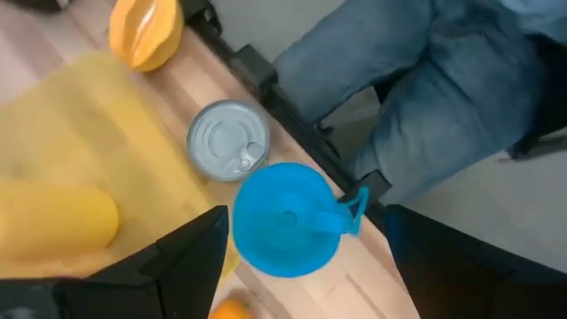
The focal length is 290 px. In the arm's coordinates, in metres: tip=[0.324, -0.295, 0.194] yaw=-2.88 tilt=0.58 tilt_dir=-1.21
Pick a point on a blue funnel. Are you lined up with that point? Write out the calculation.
Blue funnel: at (285, 218)
Spot straight below the gripper: (311, 214)
Gap right in the picture: about -0.011 m
Gap up in the picture: about -0.002 m
Picture right, in the arm's axes = (cos(yaw), sin(yaw)) = (cos(-2.88), sin(-2.88)) = (-0.966, -0.259)
Picture up, in the arm's axes = (-sin(yaw), cos(yaw)) = (0.259, -0.966)
Move = gap right * picture right + gap up * picture up = -0.011 * (-0.966, -0.259) + (-0.002) * (0.259, -0.966) = (0.010, 0.005) m
Target = tip + move = (0.324, -0.295) + (0.010, 0.005) = (0.334, -0.290) m
Length of the move = sqrt(0.010^2 + 0.005^2) = 0.011 m
Lined up (within 0.02 m)? 0.011 < 0.02, so yes
